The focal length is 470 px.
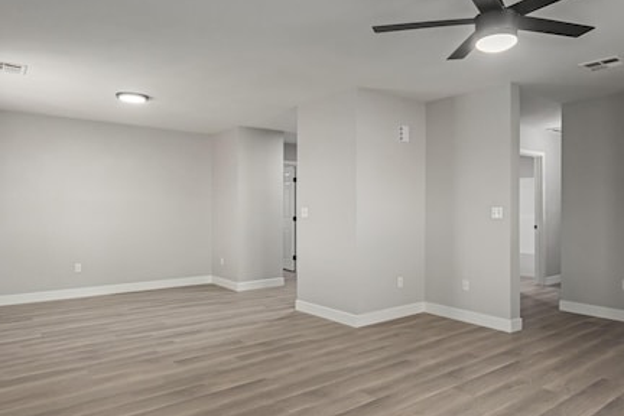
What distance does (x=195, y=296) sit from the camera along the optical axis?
21.7 feet

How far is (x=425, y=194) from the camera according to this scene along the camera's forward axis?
5.53 m

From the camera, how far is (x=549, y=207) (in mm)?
7569

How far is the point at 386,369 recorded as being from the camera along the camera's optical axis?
3597 millimetres

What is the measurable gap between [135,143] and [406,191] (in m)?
4.22

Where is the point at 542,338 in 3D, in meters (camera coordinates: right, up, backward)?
(2.19, -1.24, -4.43)

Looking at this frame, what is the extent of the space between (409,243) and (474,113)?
1.61 m

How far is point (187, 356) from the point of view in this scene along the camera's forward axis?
13.0ft

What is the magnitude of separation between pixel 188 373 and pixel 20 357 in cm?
155

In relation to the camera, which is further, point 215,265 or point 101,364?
point 215,265

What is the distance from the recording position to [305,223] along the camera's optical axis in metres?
5.59

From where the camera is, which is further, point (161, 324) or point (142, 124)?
point (142, 124)

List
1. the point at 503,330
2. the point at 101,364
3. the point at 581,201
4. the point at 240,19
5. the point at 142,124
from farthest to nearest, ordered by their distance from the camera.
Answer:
the point at 142,124 → the point at 581,201 → the point at 503,330 → the point at 101,364 → the point at 240,19

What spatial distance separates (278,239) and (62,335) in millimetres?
3509

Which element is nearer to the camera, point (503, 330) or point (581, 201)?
point (503, 330)

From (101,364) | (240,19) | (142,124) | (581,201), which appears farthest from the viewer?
(142,124)

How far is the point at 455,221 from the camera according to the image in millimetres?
5215

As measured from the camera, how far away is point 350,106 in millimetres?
4893

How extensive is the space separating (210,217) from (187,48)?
4.47 m

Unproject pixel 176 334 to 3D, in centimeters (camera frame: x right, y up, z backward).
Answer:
(-132, -124, -466)

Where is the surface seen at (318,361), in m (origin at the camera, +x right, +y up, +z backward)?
(0.06, -1.23, -3.79)

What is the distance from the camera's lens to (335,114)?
16.7ft

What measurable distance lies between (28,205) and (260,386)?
4.67 meters
